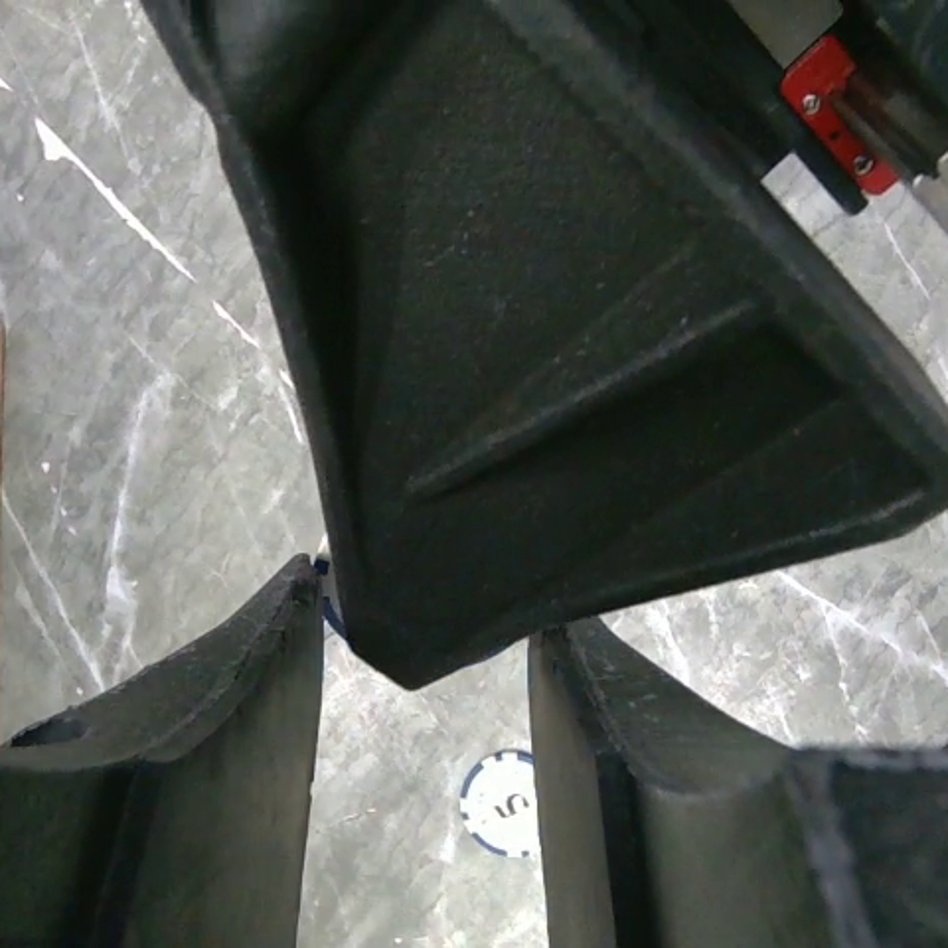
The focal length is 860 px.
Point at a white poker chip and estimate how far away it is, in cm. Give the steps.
Pixel: (498, 790)
Edges: (495, 754), (502, 856)
Apparent size = √((502 - 495)² + (856 - 754)²) = 102 px
Physical size ≈ 3.9 cm
Depth = focal length × physical size / apparent size = 860 × 3.9 / 102 = 32.9 cm
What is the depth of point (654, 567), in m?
0.091
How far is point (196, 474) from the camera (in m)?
0.349
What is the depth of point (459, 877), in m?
0.331
